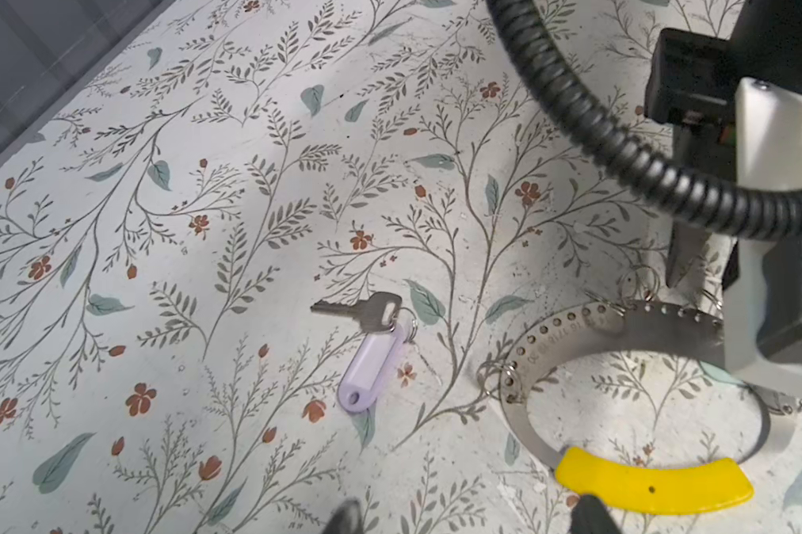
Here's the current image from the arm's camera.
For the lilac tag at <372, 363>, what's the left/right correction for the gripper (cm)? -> 4.6 cm left
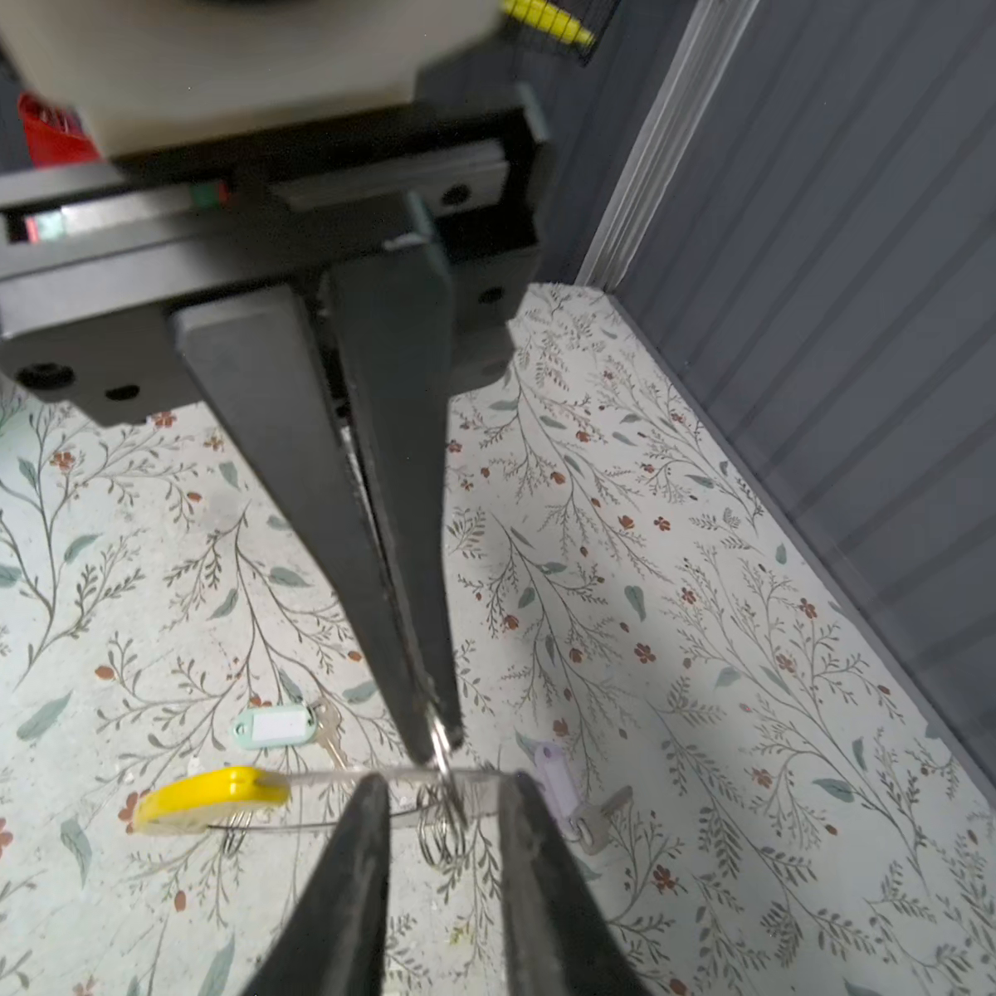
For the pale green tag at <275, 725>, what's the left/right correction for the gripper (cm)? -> 10.1 cm left
